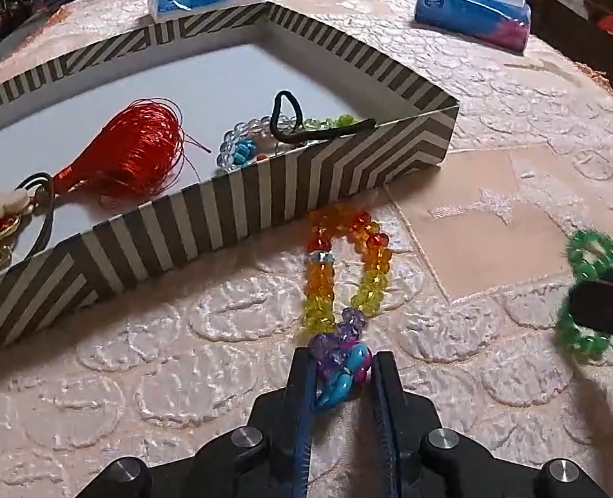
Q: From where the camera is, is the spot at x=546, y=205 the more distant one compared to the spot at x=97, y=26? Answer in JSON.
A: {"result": false}
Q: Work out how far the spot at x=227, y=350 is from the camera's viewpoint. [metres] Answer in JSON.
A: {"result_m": 0.131}
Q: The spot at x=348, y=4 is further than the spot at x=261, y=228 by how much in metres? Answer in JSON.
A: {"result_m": 0.271}
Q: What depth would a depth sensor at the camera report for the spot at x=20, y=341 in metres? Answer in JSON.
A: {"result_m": 0.129}
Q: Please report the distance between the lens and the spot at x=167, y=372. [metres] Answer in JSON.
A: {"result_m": 0.125}
